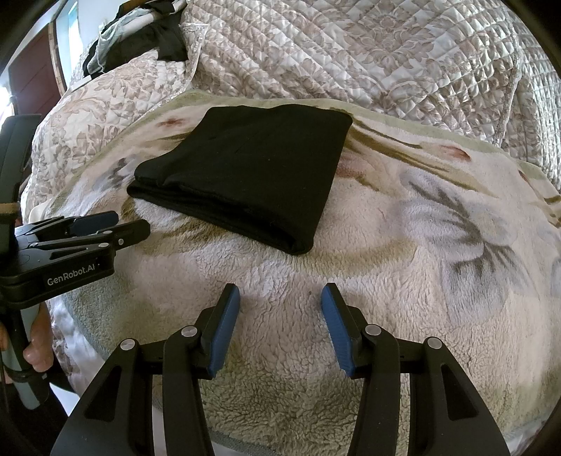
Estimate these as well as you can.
- camera-nearest of pixel x=443, y=158 and pixel x=452, y=283: Pixel x=452, y=283
- depth to pixel x=248, y=172: 15.9 cm
- pixel x=443, y=158 ↔ pixel x=362, y=112 distance: 16.6 cm
